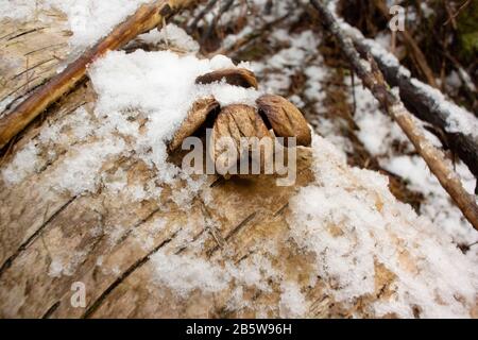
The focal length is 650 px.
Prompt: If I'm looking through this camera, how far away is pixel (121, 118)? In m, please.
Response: Around 0.396 metres

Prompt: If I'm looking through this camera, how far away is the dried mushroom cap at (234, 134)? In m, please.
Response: Around 0.359 metres

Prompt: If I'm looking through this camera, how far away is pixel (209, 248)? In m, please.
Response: Around 0.351 metres

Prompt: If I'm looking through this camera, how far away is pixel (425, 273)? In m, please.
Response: Around 0.368 metres

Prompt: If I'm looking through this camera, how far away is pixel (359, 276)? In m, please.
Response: Around 0.352 metres

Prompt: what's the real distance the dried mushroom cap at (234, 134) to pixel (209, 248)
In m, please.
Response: Around 0.063 metres

